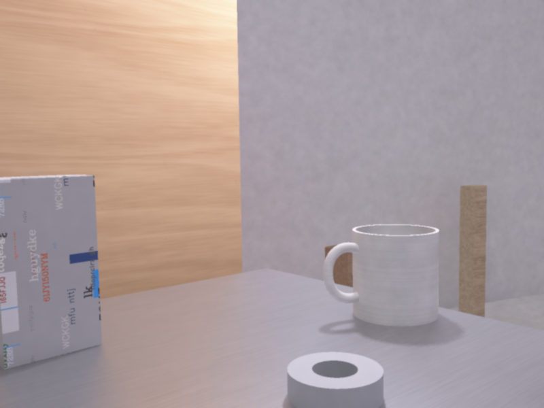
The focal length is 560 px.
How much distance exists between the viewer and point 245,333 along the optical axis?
20.81 inches

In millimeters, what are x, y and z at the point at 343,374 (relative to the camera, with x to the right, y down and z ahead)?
(52, 123, 403)

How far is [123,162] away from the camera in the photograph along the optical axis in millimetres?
758

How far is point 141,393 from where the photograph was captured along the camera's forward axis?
1.308 feet

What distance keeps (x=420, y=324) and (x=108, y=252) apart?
1.387ft

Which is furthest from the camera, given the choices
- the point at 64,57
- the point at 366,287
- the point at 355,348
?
the point at 64,57

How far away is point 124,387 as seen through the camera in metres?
0.410

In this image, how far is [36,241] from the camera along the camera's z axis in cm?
45.8

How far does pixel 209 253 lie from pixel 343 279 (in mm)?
1936

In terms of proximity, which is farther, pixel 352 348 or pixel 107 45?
pixel 107 45

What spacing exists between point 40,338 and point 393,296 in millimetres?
321

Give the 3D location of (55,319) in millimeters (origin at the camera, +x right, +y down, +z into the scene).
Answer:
(-183, 98, 472)

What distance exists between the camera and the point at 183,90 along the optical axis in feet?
2.663

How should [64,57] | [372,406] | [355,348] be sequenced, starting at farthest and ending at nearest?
1. [64,57]
2. [355,348]
3. [372,406]

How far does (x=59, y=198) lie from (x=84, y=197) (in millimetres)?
22

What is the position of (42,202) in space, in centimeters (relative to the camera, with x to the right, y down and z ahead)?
(-18.9, -0.1, 46.0)

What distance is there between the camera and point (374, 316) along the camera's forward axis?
1.810 ft

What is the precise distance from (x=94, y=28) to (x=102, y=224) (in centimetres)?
25.5

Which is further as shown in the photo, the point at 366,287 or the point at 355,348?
the point at 366,287

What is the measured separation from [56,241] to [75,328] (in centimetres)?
8.0

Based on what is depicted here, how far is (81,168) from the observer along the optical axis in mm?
721

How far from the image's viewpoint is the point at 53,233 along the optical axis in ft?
1.533

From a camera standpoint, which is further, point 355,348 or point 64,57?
point 64,57
